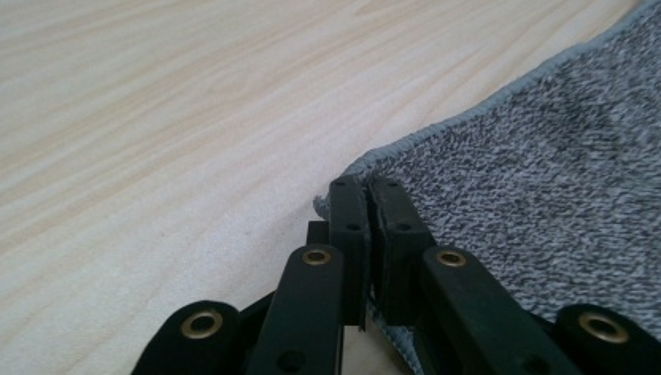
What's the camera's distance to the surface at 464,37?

6.7 in

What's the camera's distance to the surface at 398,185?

3.9 in

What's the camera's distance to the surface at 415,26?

6.8 in

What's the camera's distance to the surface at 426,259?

2.8 in

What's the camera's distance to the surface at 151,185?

5.1 in

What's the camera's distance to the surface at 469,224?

4.1 in

